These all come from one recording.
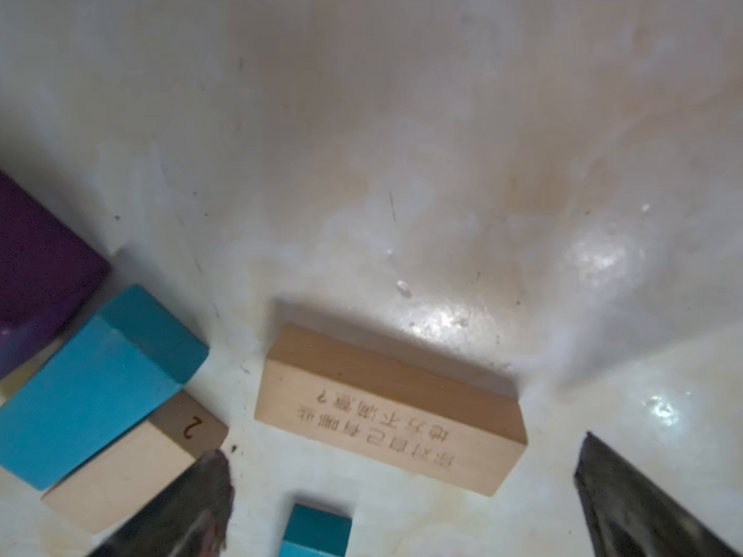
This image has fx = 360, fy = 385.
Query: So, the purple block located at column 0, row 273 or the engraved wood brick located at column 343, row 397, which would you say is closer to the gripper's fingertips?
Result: The engraved wood brick
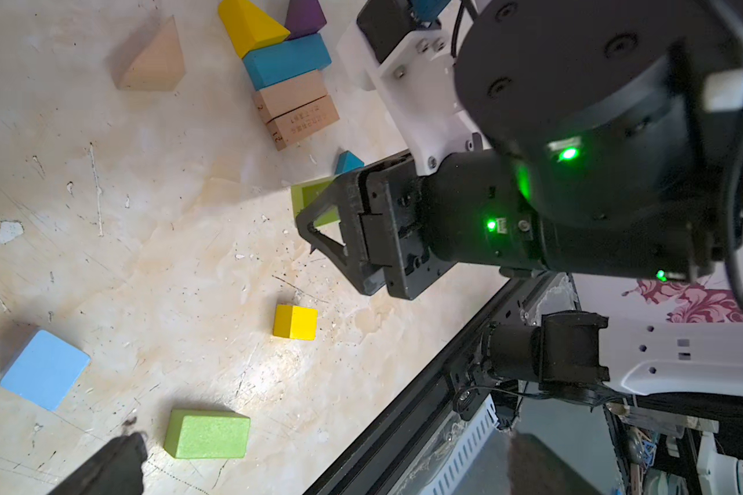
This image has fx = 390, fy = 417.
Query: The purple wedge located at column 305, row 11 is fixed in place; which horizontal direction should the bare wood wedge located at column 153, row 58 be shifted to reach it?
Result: Right
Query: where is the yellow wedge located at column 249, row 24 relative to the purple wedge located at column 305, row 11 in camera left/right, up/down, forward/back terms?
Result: Left by 1.7 inches, down by 1.3 inches, back by 1.7 inches
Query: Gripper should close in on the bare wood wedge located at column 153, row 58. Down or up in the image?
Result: Up
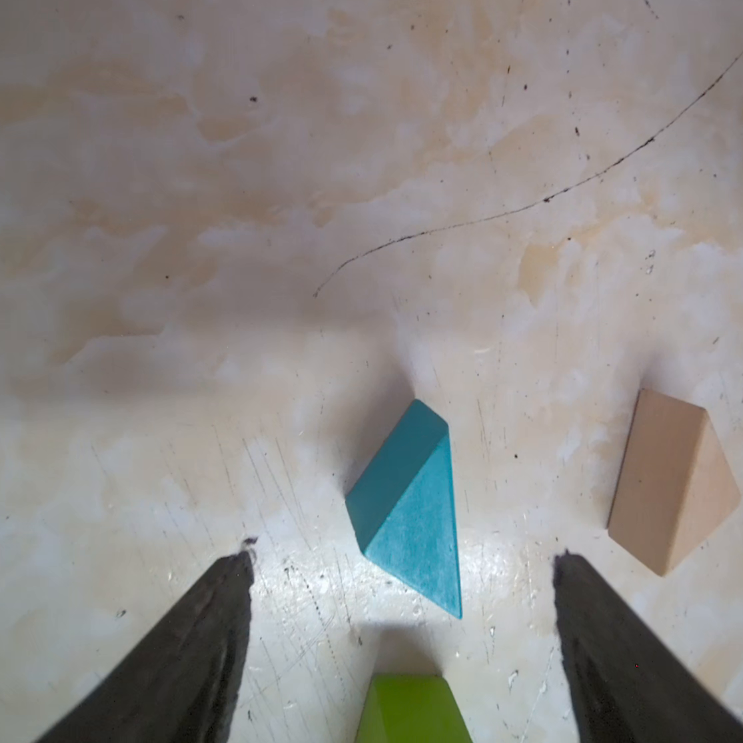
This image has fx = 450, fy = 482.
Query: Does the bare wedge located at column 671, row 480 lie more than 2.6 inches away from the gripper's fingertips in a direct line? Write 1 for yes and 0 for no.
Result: 1
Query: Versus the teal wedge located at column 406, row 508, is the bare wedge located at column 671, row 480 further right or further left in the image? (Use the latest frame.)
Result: Right
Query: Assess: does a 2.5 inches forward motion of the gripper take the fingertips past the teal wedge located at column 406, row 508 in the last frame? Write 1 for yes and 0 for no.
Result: 1
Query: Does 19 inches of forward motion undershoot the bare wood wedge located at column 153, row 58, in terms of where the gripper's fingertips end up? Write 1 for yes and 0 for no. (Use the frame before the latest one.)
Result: 0
